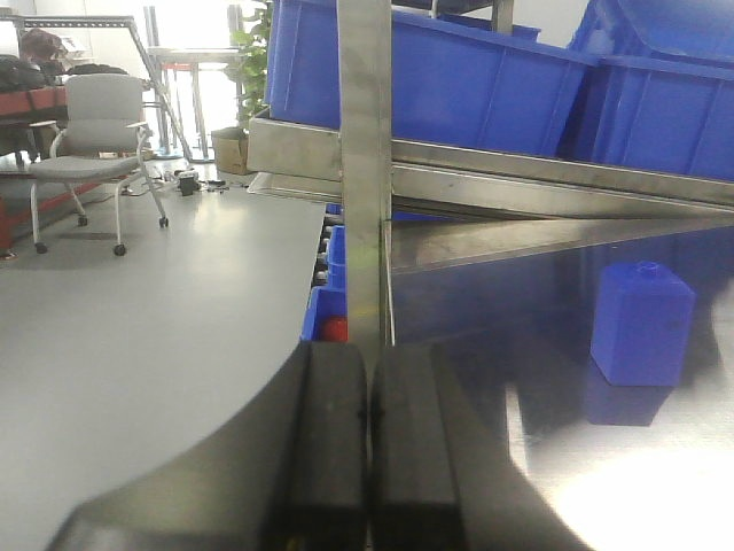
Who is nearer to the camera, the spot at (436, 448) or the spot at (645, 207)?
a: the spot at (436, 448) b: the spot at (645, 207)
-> a
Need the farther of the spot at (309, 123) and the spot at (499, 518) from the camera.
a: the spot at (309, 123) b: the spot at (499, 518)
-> a
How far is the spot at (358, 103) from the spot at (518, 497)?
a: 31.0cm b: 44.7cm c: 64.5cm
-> c
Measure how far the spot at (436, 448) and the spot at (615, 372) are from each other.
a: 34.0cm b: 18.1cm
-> a
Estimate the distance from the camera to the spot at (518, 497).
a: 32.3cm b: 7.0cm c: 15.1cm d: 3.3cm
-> b
